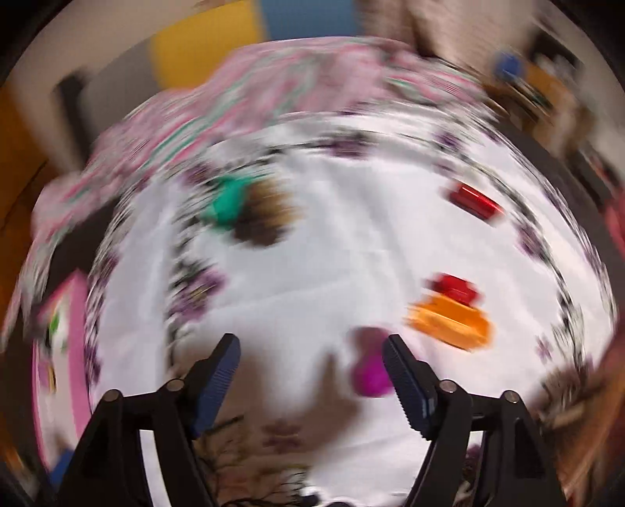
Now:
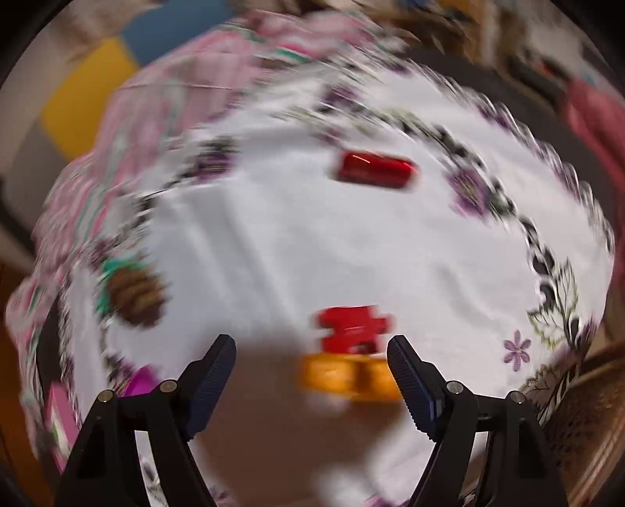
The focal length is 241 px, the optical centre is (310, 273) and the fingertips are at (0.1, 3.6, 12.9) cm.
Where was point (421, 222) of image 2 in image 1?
[495, 246]
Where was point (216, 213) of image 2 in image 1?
[352, 183]
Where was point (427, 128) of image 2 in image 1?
[507, 188]
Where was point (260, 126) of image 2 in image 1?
[396, 137]
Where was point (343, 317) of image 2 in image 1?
[452, 282]
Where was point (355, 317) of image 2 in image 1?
[458, 284]
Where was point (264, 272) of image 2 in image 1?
[393, 240]
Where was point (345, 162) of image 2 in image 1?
[457, 189]
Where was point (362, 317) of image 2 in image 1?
[462, 286]
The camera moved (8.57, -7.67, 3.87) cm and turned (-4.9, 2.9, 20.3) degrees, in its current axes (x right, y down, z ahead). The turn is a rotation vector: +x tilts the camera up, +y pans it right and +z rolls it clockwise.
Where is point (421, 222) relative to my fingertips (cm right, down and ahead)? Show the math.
Same point in image 1: (495, 246)
Lens distortion: too large to triangulate
Estimated depth ≈ 17.7 cm
Right of the camera ≈ 8.9 cm
Down from the camera ≈ -4.1 cm
Offset = (right, down, depth) - fingertips = (8.9, -4.1, 17.7) - (0.1, 3.6, 12.9) = (8.8, -7.7, 4.8) cm
Would the fingertips close on that exact spot? no
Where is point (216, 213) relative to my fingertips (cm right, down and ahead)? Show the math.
Same point in image 1: (352, 183)
Lens distortion: too large to triangulate
Estimated depth ≈ 22.1 cm
Right of the camera ≈ -9.3 cm
Down from the camera ≈ -6.0 cm
Offset = (right, down, depth) - fingertips = (-9.3, -6.0, 22.1) - (0.1, 3.6, 12.9) = (-9.4, -9.6, 9.2) cm
Would the fingertips close on that exact spot? no
